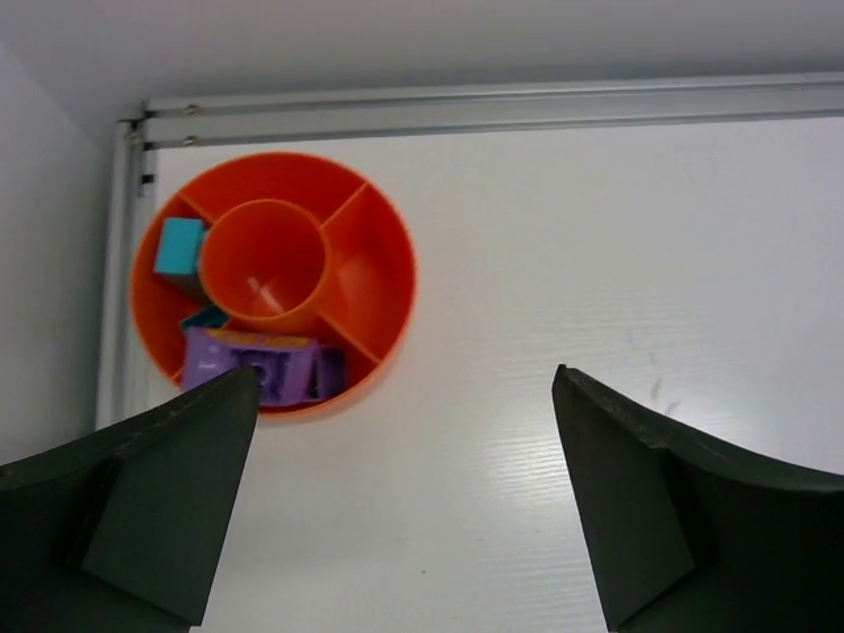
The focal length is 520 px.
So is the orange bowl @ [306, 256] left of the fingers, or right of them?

left

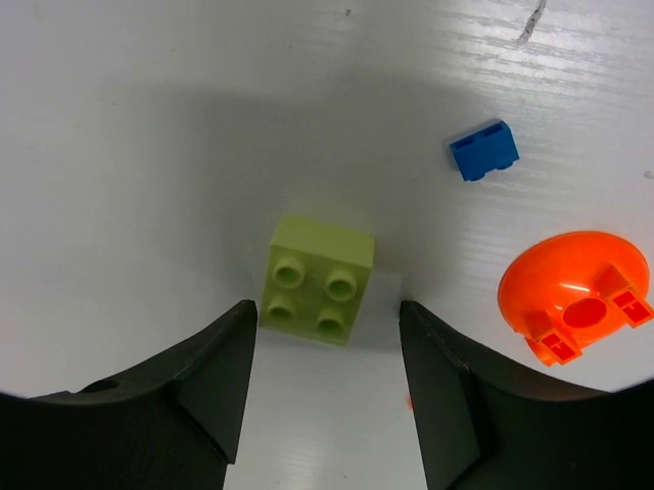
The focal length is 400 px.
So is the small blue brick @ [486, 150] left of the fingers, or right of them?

right

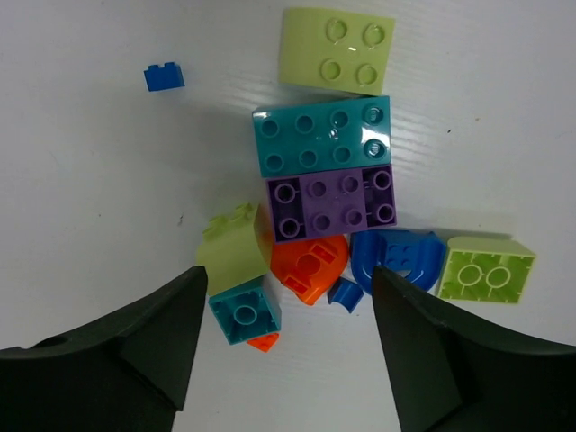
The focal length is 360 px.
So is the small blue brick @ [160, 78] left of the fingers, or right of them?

left

